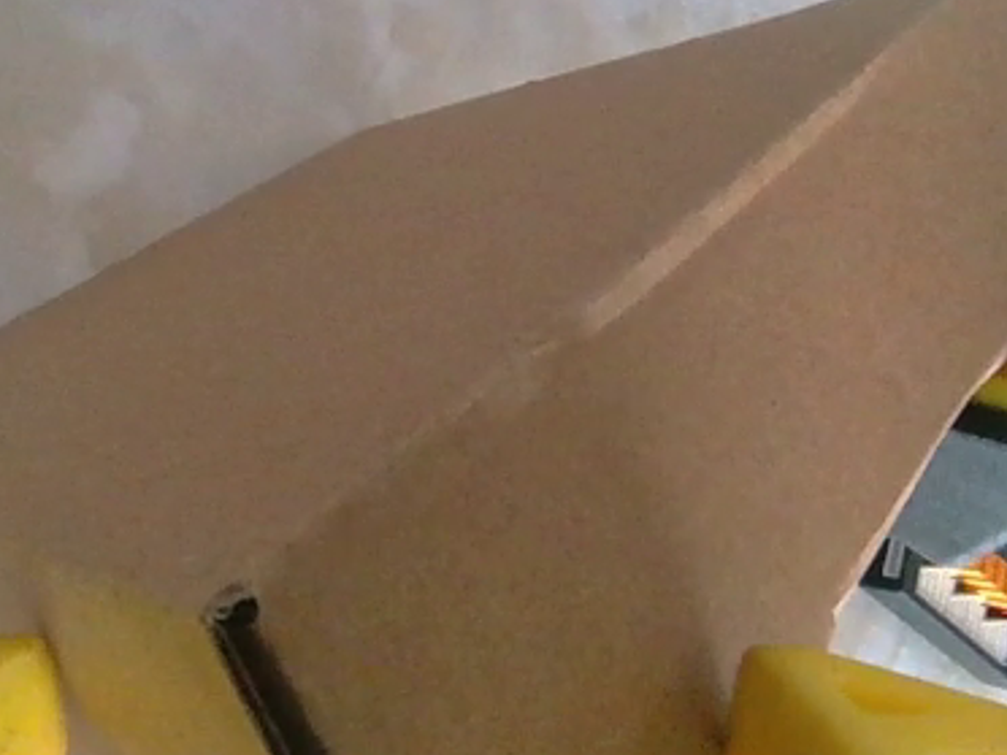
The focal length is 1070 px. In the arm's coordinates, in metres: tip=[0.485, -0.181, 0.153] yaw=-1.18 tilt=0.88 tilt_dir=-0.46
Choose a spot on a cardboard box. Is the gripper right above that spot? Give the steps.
Cardboard box: pixel (488, 409)
Where the gripper would land: (397, 695)
Offset right in the picture ≈ -0.006 m, ignoring height (the point only appears right of the landing spot because of the viewpoint)
Offset up in the picture ≈ 0.025 m
Picture right, in the arm's axes = (cos(yaw), sin(yaw)) = (cos(-1.18), sin(-1.18)) = (0.381, -0.925)
Picture up, in the arm's axes = (-sin(yaw), cos(yaw)) = (0.925, 0.381)
Move = offset right × picture right + offset up × picture up = -0.006 × (0.381, -0.925) + 0.025 × (0.925, 0.381) = (0.021, 0.015) m
Target = tip + move = (0.485, -0.181) + (0.021, 0.015) = (0.506, -0.166) m
Distance to move = √(0.021² + 0.015²) = 0.026 m
Lined up (within 0.02 m)? 0.026 ≥ 0.02, so no
